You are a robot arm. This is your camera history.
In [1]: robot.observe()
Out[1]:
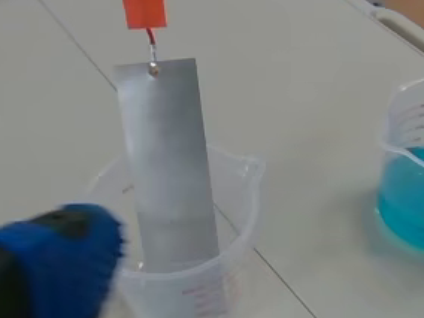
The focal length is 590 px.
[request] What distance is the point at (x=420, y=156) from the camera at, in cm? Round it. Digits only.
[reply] 41
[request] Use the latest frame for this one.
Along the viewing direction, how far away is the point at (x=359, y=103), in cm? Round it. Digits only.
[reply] 49
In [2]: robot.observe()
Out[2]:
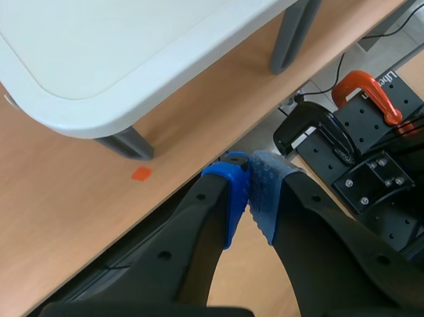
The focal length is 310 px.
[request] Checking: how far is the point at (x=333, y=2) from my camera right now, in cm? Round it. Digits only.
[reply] 48
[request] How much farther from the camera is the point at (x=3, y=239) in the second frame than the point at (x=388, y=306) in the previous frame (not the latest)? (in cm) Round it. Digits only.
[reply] 9
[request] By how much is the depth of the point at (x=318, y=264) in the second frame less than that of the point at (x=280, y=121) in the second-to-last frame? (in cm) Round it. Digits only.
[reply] 40
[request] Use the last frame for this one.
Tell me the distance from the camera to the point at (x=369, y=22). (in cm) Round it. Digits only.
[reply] 48
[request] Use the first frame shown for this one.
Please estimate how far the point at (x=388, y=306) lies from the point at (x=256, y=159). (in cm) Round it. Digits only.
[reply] 15
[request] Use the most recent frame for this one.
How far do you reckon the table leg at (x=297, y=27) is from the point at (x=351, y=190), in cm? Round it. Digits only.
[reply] 22
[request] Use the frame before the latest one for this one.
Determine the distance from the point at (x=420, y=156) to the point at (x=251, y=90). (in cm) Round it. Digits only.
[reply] 16
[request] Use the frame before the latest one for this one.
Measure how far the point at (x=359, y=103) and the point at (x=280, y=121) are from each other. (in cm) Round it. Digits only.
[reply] 7
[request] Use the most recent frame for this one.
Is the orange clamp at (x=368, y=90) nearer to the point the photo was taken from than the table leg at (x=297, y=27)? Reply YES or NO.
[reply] NO.
